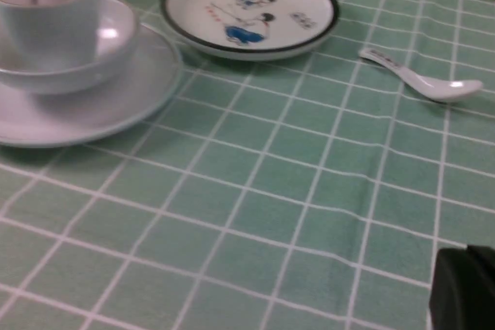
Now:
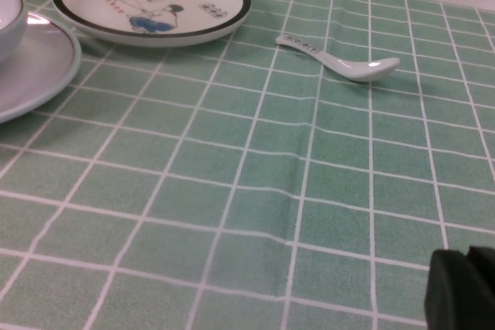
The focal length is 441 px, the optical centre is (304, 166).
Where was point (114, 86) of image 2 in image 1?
[207, 97]
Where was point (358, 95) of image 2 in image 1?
[435, 116]
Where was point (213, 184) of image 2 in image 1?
[288, 201]
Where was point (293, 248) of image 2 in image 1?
[356, 270]
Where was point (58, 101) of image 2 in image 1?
[159, 113]
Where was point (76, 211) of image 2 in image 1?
[170, 219]
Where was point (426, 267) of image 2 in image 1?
hidden
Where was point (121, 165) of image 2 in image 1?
[210, 177]
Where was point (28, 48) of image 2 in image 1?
[137, 59]
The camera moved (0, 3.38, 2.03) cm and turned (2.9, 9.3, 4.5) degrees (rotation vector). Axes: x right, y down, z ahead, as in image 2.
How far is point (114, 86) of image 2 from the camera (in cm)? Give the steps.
In image 1: (207, 97)
Lens distortion: small
Corrected for the turn = (207, 97) rotated by (-2.9, -9.3, -4.5) degrees = (125, 128)
Disparity in y = 128 - 86 = 42 px
Pixels from centre = 128 - 166 = -38 px
Depth = (focal length · move down - pixels from centre · move ahead) / disparity = (441 · 3.38 - (-38) · 2.03) / 42 = (1490.58 - (-77.14)) / 42 = 1567.72 / 42 = 37.3 cm
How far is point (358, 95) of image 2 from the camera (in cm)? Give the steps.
In image 1: (435, 116)
Lens distortion: small
Corrected for the turn = (435, 116) rotated by (-2.9, -9.3, -4.5) degrees = (356, 133)
Disparity in y = 133 - 95 = 38 px
Pixels from centre = 133 - 166 = -33 px
Depth = (focal length · move down - pixels from centre · move ahead) / disparity = (441 · 3.38 - (-33) · 2.03) / 38 = (1490.58 - (-66.99)) / 38 = 1557.57 / 38 = 41.0 cm
